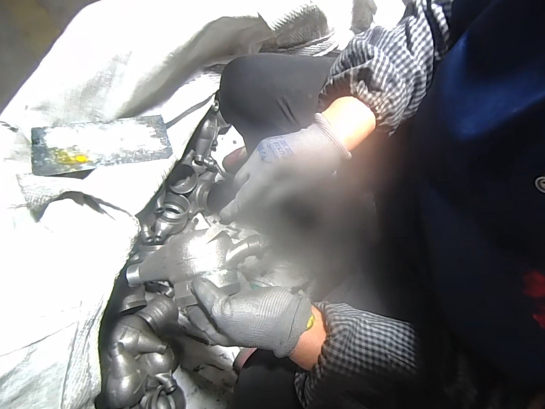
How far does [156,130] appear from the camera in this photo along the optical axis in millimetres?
585

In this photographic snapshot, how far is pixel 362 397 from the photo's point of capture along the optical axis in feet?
0.807

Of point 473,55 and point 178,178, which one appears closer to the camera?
point 473,55

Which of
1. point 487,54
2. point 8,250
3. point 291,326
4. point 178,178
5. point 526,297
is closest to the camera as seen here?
point 526,297

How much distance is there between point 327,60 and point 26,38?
3.946 ft

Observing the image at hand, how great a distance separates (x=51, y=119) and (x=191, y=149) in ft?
0.917

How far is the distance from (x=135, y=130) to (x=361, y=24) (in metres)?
0.551

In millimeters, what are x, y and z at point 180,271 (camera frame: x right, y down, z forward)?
(-100, 72, 307)

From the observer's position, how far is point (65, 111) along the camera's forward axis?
0.534 m

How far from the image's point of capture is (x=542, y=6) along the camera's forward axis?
170 mm

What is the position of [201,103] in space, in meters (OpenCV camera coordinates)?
(-0.160, -0.228, 0.635)

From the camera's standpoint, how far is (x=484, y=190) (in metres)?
0.202

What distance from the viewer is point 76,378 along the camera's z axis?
375 mm

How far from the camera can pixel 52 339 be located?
1.116ft

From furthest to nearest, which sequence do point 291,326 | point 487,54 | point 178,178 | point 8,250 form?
point 178,178 > point 8,250 > point 291,326 > point 487,54

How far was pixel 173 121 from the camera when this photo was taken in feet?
2.063

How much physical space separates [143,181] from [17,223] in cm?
24.3

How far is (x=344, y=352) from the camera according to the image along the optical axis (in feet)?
0.796

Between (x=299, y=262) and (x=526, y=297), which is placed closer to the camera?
(x=526, y=297)

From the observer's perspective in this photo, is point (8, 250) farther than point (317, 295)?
No

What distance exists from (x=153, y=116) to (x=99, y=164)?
15.5cm

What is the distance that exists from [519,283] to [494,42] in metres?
0.164

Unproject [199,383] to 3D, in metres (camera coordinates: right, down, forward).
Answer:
(-0.173, 0.423, 0.667)
